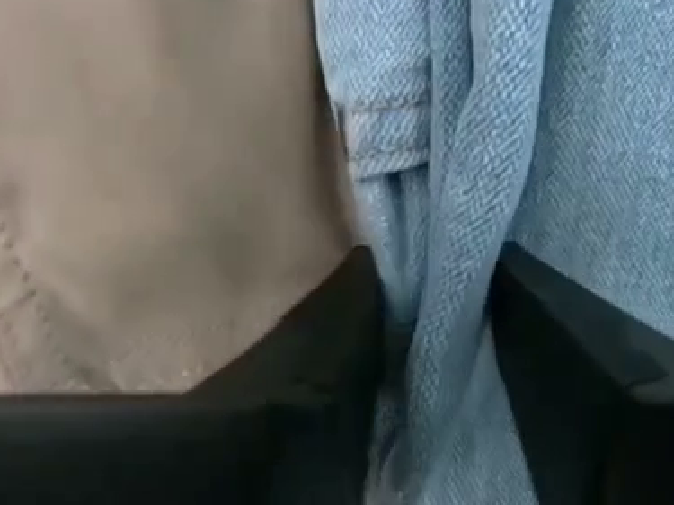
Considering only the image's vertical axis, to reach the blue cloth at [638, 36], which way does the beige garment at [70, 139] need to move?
Up.

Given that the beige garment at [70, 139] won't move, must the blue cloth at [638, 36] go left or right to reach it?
Left.

